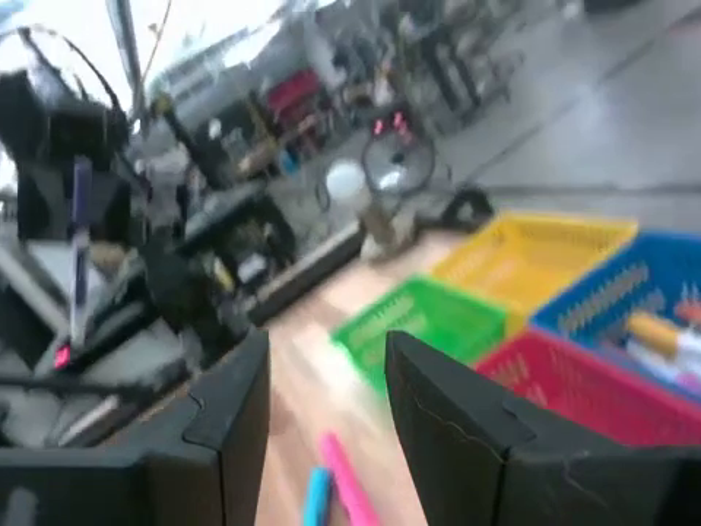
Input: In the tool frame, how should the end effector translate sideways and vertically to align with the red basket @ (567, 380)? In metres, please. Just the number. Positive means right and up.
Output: [0.173, -0.121]
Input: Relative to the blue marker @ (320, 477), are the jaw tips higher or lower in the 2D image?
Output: higher
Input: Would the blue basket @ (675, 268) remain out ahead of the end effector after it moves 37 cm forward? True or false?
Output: false
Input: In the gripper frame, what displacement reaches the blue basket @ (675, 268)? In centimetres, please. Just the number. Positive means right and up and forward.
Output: [26.2, -6.0, 20.8]
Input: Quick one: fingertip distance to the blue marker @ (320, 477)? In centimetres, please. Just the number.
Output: 30.8
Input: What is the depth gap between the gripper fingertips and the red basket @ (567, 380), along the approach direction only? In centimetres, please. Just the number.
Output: 16.2
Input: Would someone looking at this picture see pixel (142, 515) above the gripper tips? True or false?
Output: false
